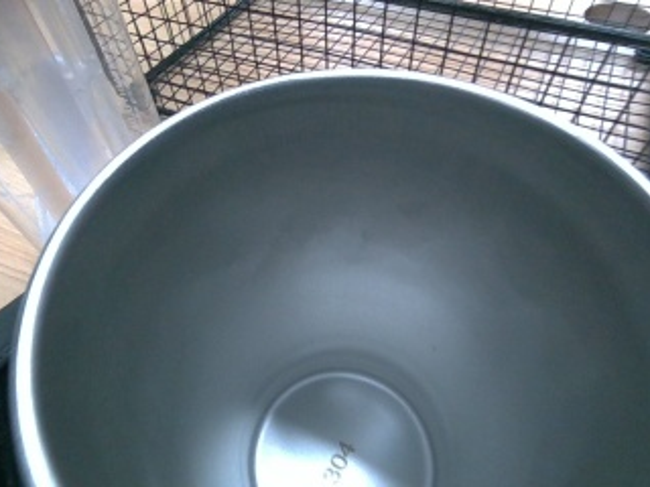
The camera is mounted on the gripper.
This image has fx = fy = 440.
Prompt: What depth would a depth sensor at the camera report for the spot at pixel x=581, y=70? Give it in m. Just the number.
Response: 0.303

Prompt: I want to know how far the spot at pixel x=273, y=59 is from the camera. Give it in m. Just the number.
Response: 0.324

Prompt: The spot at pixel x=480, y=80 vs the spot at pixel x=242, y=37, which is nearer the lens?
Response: spot at pixel x=480, y=80

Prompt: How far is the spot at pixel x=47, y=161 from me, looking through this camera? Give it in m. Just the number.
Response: 0.138

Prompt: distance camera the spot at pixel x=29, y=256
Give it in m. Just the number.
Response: 0.223

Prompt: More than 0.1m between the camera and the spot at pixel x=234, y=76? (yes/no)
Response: yes

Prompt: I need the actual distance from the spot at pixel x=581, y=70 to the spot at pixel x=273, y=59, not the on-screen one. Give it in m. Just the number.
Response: 0.212

